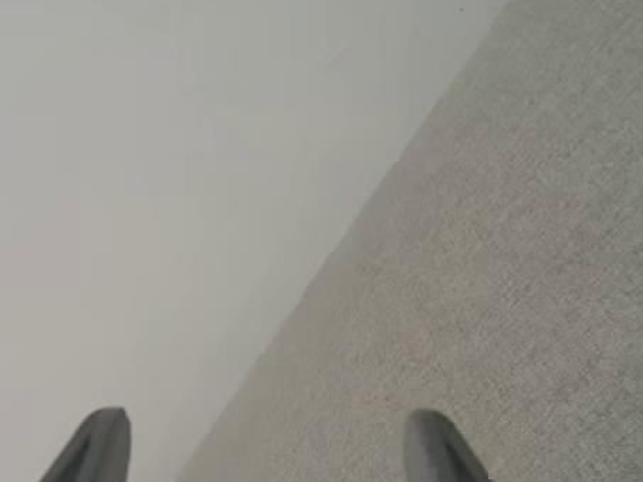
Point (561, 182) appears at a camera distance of 25cm.
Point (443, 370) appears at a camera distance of 25cm.
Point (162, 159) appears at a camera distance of 61cm.
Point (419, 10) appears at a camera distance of 58cm.
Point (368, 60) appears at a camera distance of 59cm.
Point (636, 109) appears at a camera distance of 23cm.
